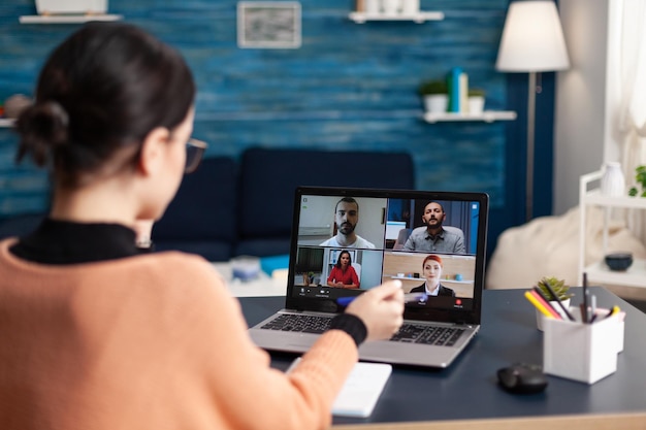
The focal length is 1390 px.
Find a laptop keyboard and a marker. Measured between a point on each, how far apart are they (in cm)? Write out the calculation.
Laptop keyboard: at (399, 336), depth: about 234.6 cm
Marker: at (406, 298), depth: about 243.4 cm
Difference across the image: about 6.1 cm
Depth difference = 243.4 - 234.6 = 8.8 cm
Total distance = sqrt(difference across the image^2 + depth difference^2) = sqrt(6.1^2 + 8.8^2) = 10.7 cm
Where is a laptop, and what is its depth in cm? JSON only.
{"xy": [381, 265], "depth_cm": 245.3}
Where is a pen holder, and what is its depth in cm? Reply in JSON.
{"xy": [582, 346], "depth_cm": 213.8}
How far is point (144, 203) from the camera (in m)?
1.833
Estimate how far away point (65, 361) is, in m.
1.764
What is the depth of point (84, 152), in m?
1.781
